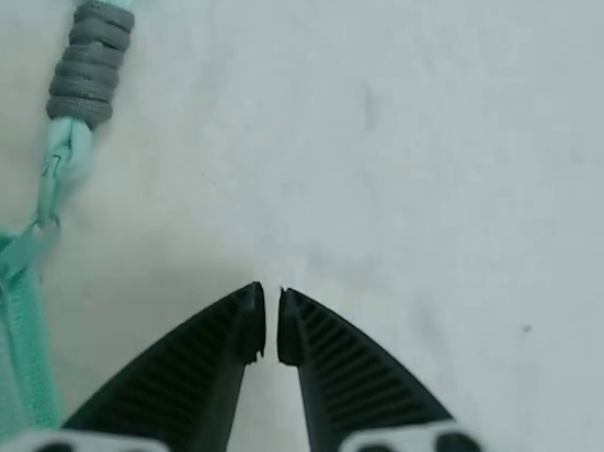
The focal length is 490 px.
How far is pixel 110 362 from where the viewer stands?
0.577 feet

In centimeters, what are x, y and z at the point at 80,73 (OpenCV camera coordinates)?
(-7.3, -5.1, 16.3)

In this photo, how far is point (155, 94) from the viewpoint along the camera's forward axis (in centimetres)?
18.5

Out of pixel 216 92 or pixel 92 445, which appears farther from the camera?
pixel 216 92

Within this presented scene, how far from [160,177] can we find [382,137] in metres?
0.088

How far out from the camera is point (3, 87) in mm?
173

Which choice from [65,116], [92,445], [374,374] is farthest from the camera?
[65,116]

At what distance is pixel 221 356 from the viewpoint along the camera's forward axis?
10.5 cm

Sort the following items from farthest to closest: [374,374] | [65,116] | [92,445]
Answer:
1. [65,116]
2. [374,374]
3. [92,445]

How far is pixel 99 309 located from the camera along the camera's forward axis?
0.177 meters

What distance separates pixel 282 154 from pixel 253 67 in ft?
0.119

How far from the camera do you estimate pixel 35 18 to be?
17.5cm

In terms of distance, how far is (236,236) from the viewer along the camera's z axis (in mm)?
188

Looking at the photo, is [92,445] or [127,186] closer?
[92,445]

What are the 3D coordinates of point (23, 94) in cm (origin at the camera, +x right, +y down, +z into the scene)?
(-9.8, -4.6, 17.3)

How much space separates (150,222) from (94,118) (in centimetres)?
4.1

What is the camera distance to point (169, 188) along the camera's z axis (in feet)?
0.610

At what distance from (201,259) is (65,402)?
67 millimetres

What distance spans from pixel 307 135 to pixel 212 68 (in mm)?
45

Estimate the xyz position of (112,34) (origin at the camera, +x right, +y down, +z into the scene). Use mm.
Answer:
(-64, -65, 167)

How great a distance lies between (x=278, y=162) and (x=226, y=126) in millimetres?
25

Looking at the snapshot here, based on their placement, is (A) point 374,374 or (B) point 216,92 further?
(B) point 216,92

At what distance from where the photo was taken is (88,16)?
165mm
